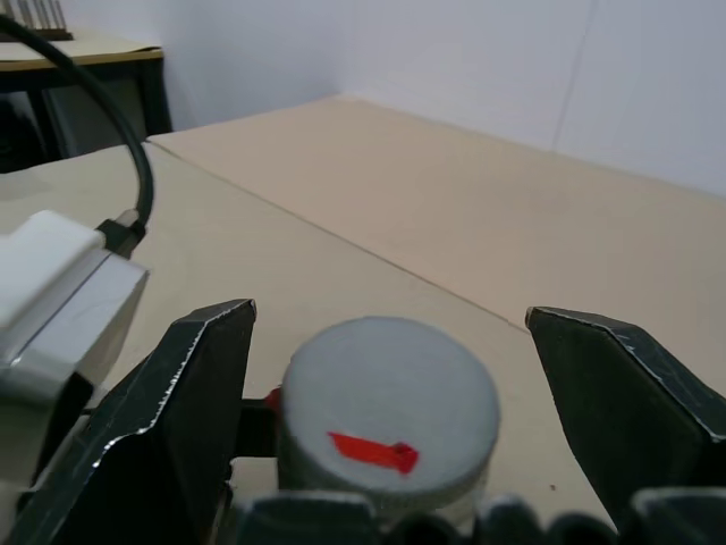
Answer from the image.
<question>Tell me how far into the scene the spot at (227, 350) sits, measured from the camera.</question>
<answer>0.08 m</answer>
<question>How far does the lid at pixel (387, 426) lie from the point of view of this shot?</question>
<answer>0.09 m</answer>
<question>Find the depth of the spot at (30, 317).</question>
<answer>0.09 m</answer>
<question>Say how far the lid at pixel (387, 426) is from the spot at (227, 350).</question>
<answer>0.03 m</answer>
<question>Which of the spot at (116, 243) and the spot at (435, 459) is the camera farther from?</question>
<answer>the spot at (116, 243)</answer>
